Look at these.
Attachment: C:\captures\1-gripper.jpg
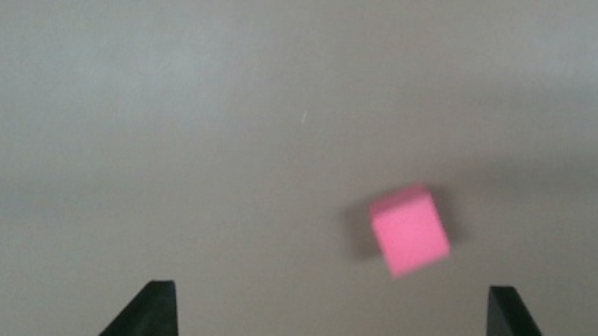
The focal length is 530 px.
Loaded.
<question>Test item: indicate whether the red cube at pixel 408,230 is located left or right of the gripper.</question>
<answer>Right.</answer>
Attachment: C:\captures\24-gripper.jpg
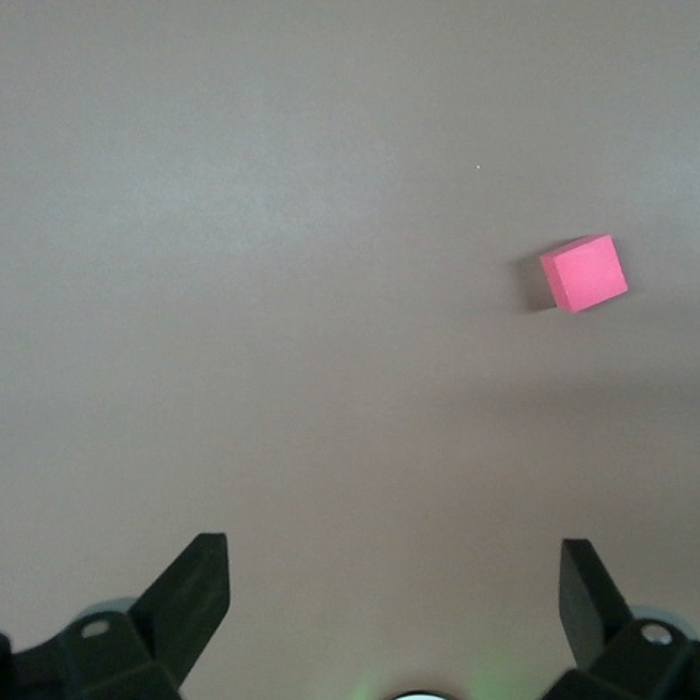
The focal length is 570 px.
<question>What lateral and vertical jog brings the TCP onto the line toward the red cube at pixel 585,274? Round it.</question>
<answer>Right: 16 cm and up: 11 cm.</answer>
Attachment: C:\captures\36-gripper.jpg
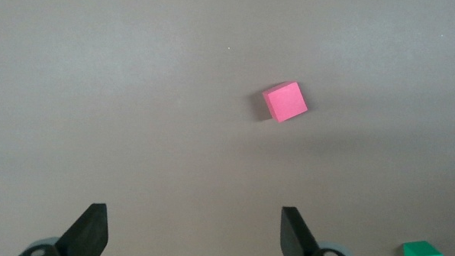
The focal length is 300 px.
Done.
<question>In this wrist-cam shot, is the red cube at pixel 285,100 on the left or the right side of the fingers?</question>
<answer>Right.</answer>
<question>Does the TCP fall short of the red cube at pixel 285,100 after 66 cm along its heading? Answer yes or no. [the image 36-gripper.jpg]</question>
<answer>No.</answer>
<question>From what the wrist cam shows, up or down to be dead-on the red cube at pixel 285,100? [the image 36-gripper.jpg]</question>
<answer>Up.</answer>
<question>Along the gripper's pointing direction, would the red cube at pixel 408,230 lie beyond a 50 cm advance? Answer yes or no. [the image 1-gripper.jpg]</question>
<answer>No.</answer>
